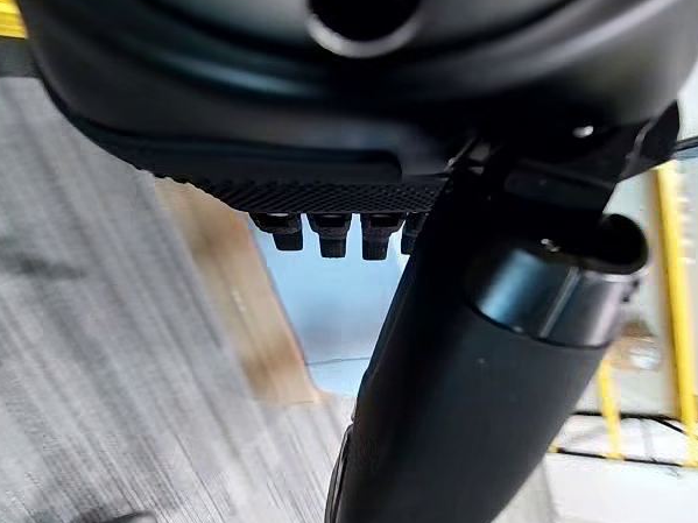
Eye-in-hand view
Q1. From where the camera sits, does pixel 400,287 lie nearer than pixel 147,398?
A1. yes

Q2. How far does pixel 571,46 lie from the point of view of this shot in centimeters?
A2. 4.4 centimeters

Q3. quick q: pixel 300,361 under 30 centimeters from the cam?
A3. no

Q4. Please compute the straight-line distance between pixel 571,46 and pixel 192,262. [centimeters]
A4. 79.0 centimeters

